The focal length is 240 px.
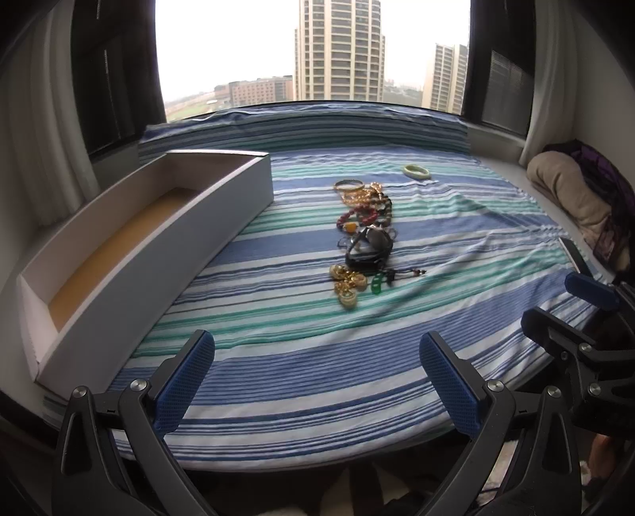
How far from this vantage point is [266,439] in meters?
0.18

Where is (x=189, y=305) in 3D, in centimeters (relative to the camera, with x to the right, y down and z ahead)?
(-16.7, 5.7, 29.2)

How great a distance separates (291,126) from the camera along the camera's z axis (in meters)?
0.66

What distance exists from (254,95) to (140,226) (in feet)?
2.03

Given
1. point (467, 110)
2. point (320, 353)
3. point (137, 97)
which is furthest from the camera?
point (467, 110)

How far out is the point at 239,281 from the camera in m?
0.32

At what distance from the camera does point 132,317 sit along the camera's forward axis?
0.23 metres

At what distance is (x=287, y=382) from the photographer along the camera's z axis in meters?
0.23

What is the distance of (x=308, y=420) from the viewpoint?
0.647 ft

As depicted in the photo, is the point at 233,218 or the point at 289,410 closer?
the point at 289,410

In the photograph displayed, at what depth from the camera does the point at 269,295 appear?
308 millimetres

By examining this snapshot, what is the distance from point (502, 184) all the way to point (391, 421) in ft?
2.60

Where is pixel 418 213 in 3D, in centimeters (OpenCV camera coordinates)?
(20.3, -9.6, 44.4)

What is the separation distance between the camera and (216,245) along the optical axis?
13.97 inches

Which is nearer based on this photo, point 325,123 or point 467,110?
point 325,123

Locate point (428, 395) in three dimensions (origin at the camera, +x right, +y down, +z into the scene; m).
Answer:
(0.117, 0.137, 0.208)

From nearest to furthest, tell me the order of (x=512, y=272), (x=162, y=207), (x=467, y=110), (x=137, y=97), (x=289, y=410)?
(x=289, y=410)
(x=512, y=272)
(x=162, y=207)
(x=137, y=97)
(x=467, y=110)

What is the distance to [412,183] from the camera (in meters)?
0.53

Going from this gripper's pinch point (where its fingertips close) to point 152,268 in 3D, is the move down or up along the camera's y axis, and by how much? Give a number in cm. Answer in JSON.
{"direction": "up", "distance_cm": 2.7}

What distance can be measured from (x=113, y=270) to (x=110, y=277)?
1.2 cm

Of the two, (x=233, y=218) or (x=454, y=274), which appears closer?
(x=454, y=274)

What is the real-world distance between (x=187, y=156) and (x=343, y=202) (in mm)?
362

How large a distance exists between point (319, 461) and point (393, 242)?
1.061 ft

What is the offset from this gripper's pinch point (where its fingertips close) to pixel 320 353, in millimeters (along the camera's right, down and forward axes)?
(5, 62, 120)

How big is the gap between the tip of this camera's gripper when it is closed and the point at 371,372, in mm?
143

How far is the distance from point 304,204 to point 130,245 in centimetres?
35.8

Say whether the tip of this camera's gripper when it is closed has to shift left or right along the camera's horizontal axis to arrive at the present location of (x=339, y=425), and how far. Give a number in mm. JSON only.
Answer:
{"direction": "right", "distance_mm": 23}
